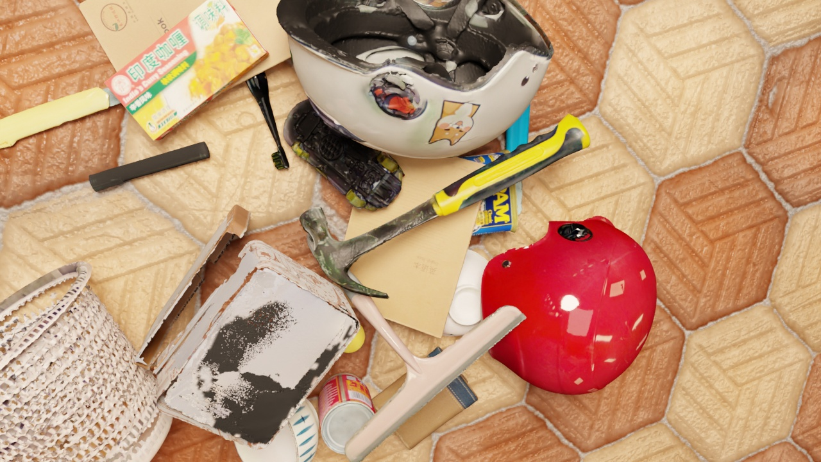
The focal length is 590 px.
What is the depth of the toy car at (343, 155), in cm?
68.3
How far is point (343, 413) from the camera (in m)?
0.681
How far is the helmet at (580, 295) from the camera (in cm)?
69.8
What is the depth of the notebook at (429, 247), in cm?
69.9
